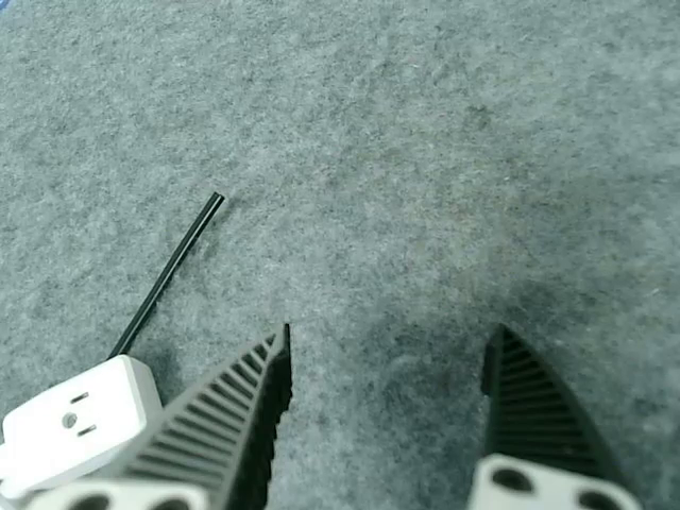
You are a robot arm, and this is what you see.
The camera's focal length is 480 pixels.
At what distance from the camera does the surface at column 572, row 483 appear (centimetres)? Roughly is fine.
7 centimeters

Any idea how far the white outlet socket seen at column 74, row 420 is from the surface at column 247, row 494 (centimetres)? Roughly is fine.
11 centimeters

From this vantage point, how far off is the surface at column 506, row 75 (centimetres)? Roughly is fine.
20 centimeters

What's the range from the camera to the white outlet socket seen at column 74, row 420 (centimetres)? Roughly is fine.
17 centimeters

